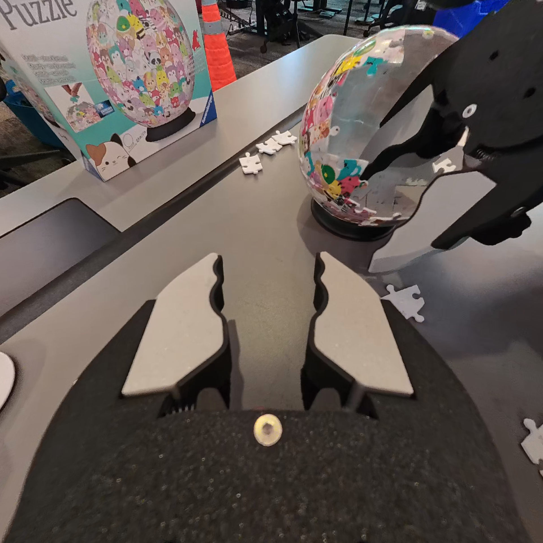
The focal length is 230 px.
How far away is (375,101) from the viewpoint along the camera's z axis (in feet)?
0.457

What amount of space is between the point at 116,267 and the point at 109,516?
209 millimetres

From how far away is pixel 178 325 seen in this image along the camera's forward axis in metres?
0.079

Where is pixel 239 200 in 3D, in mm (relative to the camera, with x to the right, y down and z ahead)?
(-35, -79, 252)

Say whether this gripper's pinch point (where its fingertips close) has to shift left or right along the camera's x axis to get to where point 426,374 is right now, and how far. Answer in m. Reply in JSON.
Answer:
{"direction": "right", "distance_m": 0.045}

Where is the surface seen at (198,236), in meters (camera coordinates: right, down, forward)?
(-0.072, -0.035, 0.225)

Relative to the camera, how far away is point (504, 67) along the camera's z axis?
0.105 meters

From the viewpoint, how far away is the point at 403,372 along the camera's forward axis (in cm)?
6.5

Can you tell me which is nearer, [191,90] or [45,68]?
[45,68]

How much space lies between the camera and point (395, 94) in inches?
5.51

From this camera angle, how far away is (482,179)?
4.46 inches

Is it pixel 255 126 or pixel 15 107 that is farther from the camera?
pixel 15 107

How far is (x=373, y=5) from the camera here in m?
3.117

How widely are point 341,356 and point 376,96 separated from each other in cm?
15.5

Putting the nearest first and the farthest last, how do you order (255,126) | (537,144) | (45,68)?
(537,144) < (45,68) < (255,126)

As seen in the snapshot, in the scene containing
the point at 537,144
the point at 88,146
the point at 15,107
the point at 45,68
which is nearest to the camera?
the point at 537,144

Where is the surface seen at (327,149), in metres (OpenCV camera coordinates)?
(0.037, -0.081, 0.151)

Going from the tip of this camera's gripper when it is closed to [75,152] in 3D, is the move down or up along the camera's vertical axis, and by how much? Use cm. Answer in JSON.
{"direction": "up", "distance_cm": 12.4}

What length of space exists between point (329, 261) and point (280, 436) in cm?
8.2

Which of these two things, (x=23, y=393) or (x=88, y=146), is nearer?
(x=23, y=393)

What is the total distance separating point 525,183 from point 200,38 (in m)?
0.356

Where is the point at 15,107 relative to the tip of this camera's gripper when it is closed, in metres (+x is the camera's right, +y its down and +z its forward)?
(-1.461, -0.930, 1.161)

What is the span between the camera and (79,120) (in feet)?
0.735

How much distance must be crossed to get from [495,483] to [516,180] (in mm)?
120

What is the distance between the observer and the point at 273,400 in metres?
0.149

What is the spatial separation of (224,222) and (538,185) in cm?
21.2

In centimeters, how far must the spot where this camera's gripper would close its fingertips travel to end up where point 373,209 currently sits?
8.8
